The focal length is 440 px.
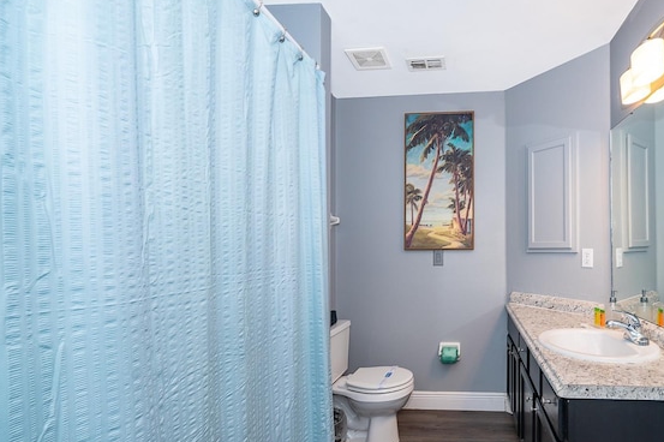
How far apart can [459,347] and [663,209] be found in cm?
175

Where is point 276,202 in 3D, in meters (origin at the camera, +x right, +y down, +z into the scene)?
(-0.19, -0.06, 1.57)

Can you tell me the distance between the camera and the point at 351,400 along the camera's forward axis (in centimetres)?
262

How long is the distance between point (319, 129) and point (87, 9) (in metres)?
1.32

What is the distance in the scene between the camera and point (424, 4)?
2120 millimetres

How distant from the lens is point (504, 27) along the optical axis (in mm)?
2305

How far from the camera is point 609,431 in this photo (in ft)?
4.41

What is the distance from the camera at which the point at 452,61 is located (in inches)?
107

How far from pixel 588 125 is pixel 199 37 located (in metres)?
2.33

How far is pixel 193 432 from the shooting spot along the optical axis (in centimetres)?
105

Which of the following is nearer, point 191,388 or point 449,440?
point 191,388

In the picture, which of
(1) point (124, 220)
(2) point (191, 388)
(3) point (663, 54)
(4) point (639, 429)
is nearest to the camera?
(1) point (124, 220)

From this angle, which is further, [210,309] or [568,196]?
[568,196]

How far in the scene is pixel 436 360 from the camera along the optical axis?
10.5 feet

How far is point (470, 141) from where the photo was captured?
10.4ft

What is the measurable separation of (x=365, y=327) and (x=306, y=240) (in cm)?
166

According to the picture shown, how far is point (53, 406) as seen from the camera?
706mm

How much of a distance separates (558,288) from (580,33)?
1.47m

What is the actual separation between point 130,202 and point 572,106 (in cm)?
266

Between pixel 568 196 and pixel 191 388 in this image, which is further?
pixel 568 196

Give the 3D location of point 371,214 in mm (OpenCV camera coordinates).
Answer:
(303, -48, 3336)

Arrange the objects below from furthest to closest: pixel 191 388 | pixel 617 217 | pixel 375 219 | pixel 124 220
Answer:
pixel 375 219 → pixel 617 217 → pixel 191 388 → pixel 124 220

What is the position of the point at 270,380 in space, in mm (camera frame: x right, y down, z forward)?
(-208, 544, 1501)
